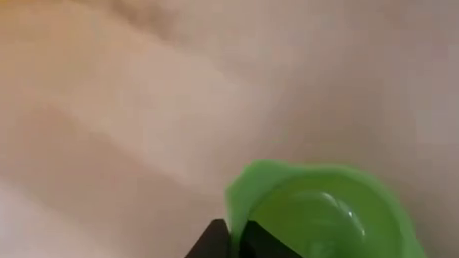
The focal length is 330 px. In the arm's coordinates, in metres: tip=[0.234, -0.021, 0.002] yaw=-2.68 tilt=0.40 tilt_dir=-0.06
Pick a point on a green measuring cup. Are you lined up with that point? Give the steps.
Green measuring cup: at (327, 239)
Where the gripper would land: (250, 220)
Gap right in the image: about 0.028 m
Gap up in the image: about -0.003 m
Image right, in the arm's axes = (cos(yaw), sin(yaw)) = (cos(-2.68), sin(-2.68)) = (-0.895, -0.445)
Image up, in the arm's axes = (-sin(yaw), cos(yaw)) = (0.445, -0.895)
Move = gap right * image right + gap up * image up = 0.028 * (-0.895, -0.445) + (-0.003) * (0.445, -0.895) = (-0.026, -0.010) m
New position = tip + move = (0.234, -0.021) + (-0.026, -0.010) = (0.208, -0.031) m
Distance to move = sqrt((-0.026)^2 + (-0.010)^2) = 0.028 m
Lined up (within 0.02 m)? 0.028 >= 0.02, so no
